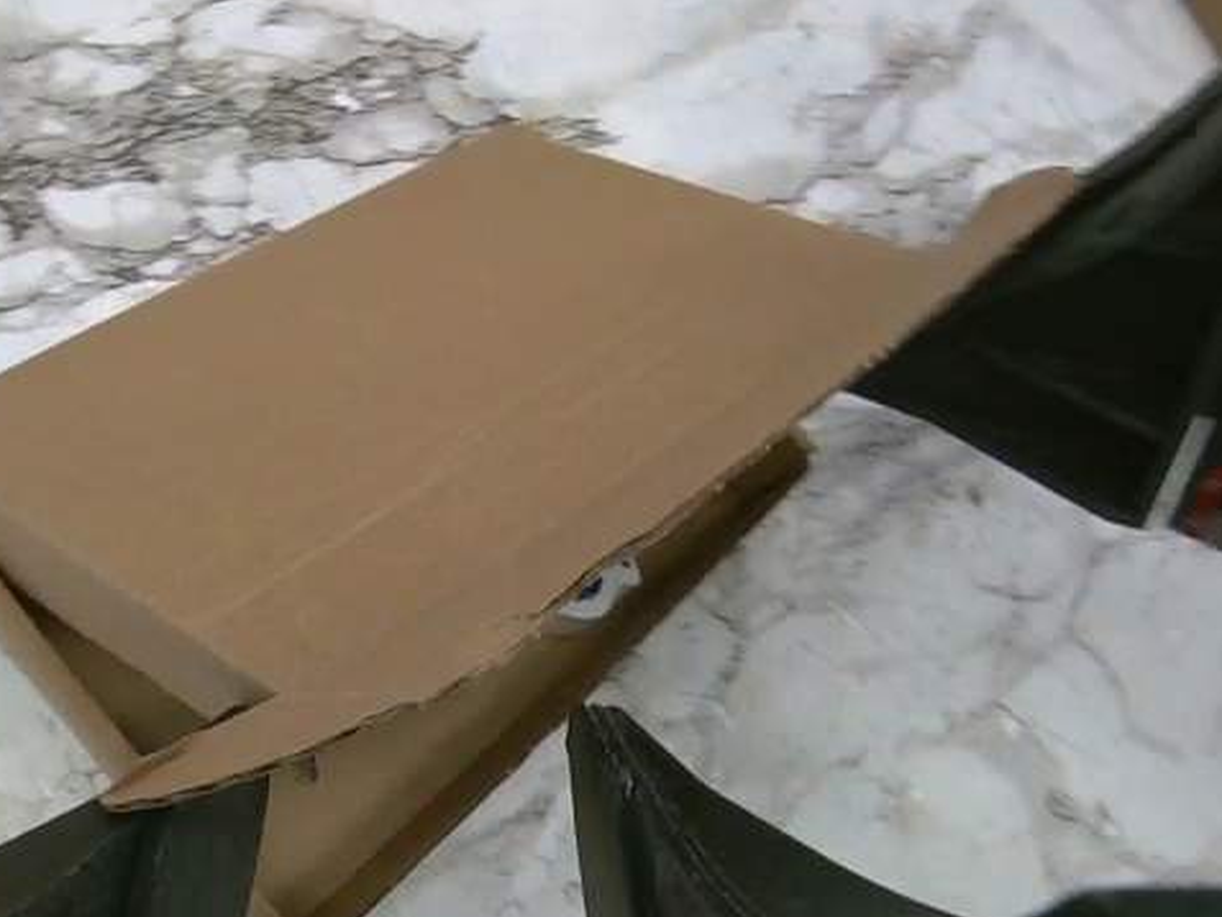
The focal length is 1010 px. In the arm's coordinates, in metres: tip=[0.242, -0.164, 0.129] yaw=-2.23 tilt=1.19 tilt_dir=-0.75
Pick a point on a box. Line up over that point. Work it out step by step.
Box: at (285, 544)
Going straight down, the gripper lands at: (330, 803)
Gap right in the image ≈ -0.021 m
Gap up in the image ≈ 0.035 m
Image right, in the arm's axes = (cos(yaw), sin(yaw)) = (cos(-2.23), sin(-2.23)) = (-0.612, -0.790)
Image up, in the arm's axes = (-sin(yaw), cos(yaw)) = (0.790, -0.612)
Move = gap right · image right + gap up · image up = -0.021 · (-0.612, -0.790) + 0.035 · (0.790, -0.612) = (0.041, -0.005) m
Goal = tip + move = (0.242, -0.164) + (0.041, -0.005) = (0.283, -0.169) m
Length of the move = √(0.041² + (-0.005)²) = 0.041 m
Lined up before the move (within 0.02 m)? 0.041 ≥ 0.02, so no
